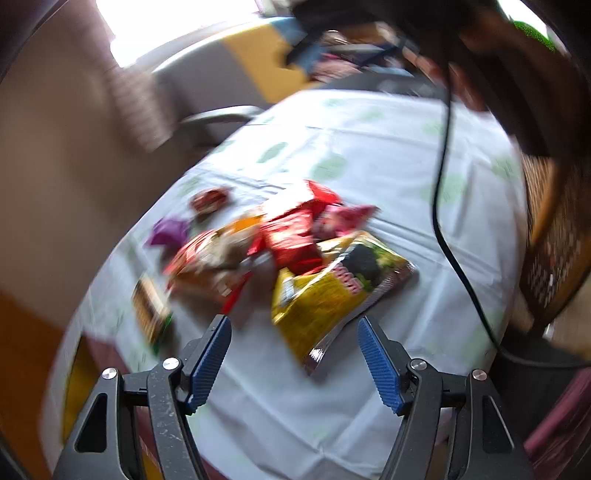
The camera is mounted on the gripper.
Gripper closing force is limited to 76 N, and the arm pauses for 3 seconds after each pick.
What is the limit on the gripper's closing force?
The gripper's closing force is limited to 76 N.
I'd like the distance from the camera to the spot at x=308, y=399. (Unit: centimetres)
14.6 centimetres
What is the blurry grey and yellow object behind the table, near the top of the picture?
A chair
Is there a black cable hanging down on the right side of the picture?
Yes, a black cable hangs down on the right side.
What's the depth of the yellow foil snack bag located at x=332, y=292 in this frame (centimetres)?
15.9 centimetres
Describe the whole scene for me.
A table with a pale cloth stands in a room, with a pile of colorful wrapped snacks in the middle. Two dark gripper jaws with blue pads reach in from the bottom, and a hand holds a black device with a cable at the upper right. Chairs and a bright window are blurred in the background.
